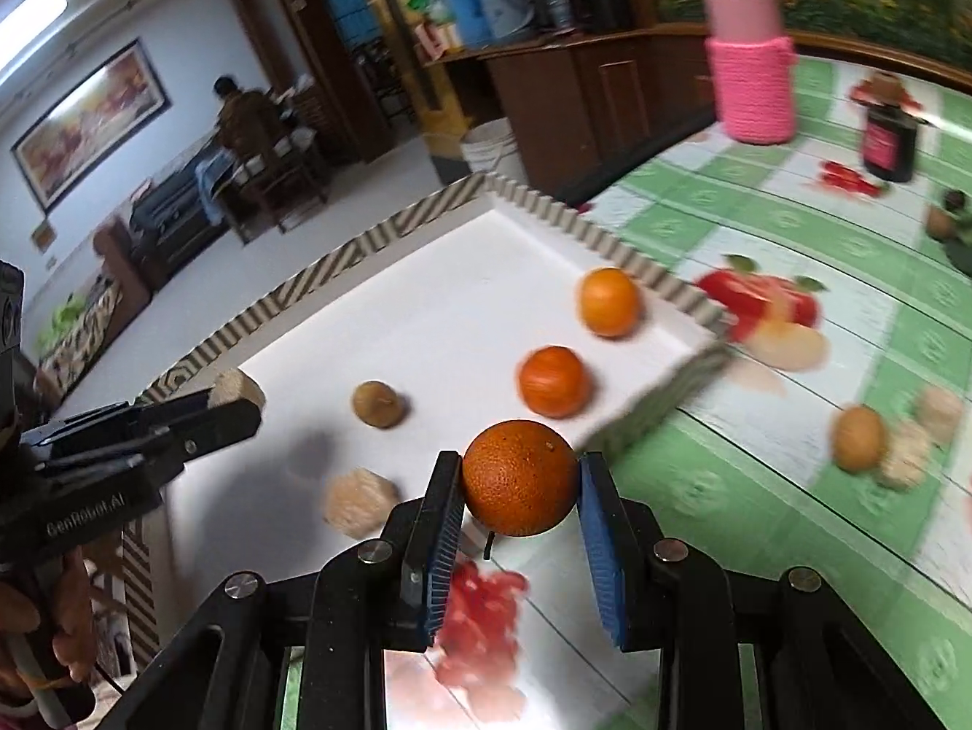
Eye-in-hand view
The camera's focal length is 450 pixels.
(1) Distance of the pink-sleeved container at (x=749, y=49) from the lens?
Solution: 27.9cm.
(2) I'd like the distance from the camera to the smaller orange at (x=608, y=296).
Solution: 21.2cm.
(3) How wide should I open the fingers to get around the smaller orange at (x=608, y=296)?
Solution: 3.2cm.
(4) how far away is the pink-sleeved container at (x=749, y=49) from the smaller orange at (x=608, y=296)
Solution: 28.7cm.
